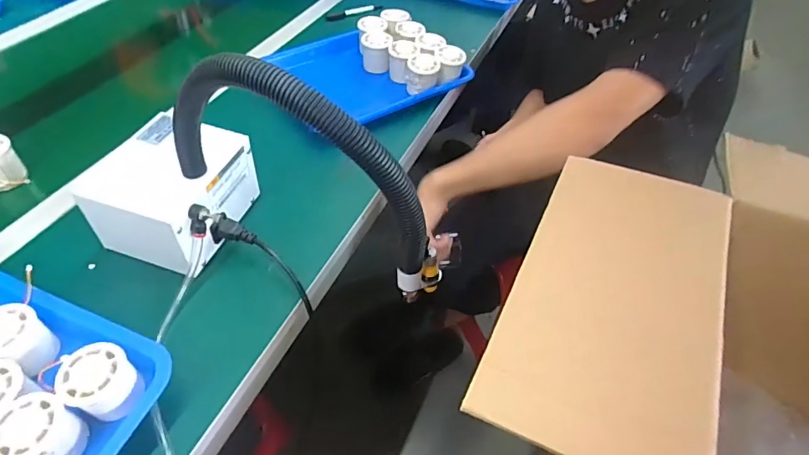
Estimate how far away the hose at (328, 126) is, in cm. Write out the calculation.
Edge pixels: (174, 113), (425, 222)
Physical size ≈ 27.3 cm
Apparent size = √((425 − 174)² + (222 − 113)²) = 274 px
Focal length ≈ 480 px
Depth = focal length × physical size / apparent size = 480 × 27.3 / 274 = 47.8 cm
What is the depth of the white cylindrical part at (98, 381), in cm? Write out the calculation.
Edge pixels: (53, 383), (145, 383)
Physical size ≈ 8.5 cm
Apparent size = 145 − 53 = 92 px
Depth = focal length × physical size / apparent size = 480 × 8.5 / 92 = 44.3 cm
